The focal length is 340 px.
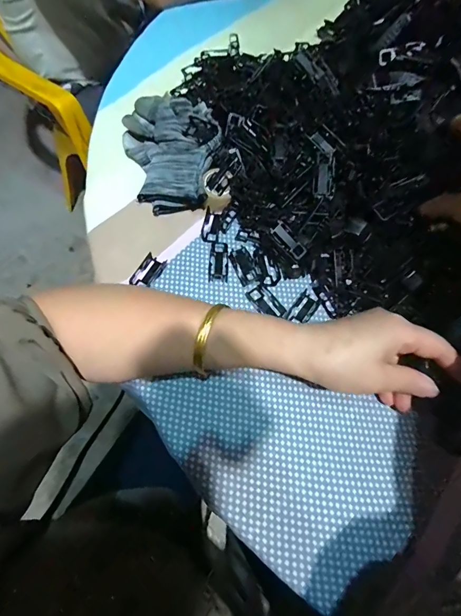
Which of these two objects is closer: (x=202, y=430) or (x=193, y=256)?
(x=202, y=430)

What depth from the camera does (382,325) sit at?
0.788ft

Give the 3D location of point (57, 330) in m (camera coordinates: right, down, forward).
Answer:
(-0.131, 0.017, 0.260)

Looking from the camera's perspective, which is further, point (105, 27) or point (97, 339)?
point (105, 27)

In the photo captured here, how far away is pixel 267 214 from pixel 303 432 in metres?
0.207

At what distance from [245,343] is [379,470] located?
5.93 inches

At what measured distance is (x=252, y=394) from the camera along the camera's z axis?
29.0 cm

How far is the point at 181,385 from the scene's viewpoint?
0.294 metres

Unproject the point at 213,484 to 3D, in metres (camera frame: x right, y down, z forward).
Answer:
(-0.013, 0.135, 0.262)

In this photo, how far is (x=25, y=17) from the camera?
74.6 cm

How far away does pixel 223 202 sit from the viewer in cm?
35.4

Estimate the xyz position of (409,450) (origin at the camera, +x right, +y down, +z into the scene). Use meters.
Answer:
(0.145, 0.115, 0.277)

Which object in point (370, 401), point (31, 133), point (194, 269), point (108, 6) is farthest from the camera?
point (31, 133)

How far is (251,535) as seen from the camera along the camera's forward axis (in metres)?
0.250

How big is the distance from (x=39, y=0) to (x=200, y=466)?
94.5cm

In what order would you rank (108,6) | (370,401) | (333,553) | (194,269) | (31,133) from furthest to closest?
(31,133) > (108,6) > (194,269) > (370,401) > (333,553)

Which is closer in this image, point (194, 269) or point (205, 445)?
point (205, 445)

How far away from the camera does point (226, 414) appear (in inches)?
11.17

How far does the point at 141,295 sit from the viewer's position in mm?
268

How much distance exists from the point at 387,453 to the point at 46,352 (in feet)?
0.891

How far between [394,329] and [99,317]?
0.709 feet

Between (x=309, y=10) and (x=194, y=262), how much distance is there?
508 mm

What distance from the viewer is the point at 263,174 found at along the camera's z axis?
344mm
